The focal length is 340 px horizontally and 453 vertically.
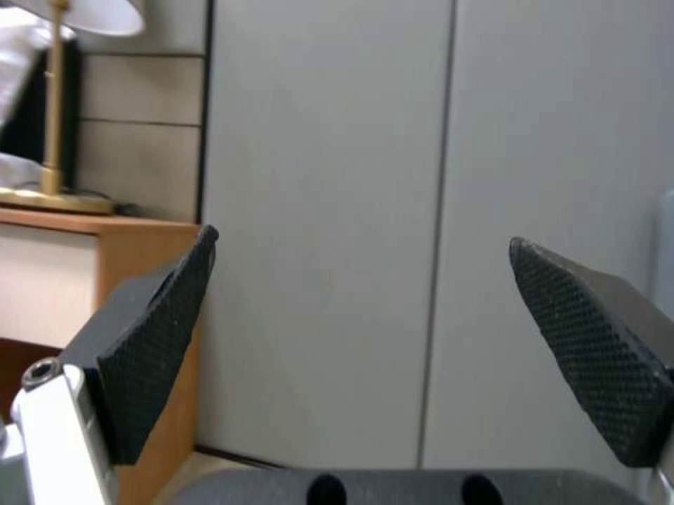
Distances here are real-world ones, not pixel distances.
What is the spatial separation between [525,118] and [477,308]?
0.309 meters

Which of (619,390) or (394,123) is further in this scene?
(394,123)

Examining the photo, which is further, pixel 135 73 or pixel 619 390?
pixel 135 73

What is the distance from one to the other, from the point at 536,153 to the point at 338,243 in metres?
0.434

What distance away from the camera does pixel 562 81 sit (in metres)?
0.672

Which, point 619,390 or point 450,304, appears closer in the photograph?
point 619,390

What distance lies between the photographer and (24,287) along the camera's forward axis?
538 mm

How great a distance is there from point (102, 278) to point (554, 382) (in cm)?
85.7

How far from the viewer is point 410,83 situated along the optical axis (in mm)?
729

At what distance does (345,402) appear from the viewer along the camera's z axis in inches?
31.01

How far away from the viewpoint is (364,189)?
2.488 feet

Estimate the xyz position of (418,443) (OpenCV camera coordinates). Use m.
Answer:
(0.182, 0.317, 0.759)

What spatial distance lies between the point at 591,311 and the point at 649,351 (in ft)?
0.048

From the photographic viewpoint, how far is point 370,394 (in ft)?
2.544

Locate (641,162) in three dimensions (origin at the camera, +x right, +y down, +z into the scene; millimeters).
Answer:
(589, -135, 650)

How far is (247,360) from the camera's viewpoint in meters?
0.830

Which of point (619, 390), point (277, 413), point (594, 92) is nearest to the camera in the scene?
point (619, 390)

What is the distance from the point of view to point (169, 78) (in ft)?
2.735

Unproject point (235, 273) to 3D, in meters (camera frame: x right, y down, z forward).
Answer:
(-0.247, 0.035, 0.827)

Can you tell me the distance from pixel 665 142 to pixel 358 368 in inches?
27.32

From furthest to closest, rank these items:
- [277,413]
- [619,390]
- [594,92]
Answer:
[277,413] > [594,92] > [619,390]

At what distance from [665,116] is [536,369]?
1.439 ft

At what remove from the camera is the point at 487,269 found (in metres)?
0.715
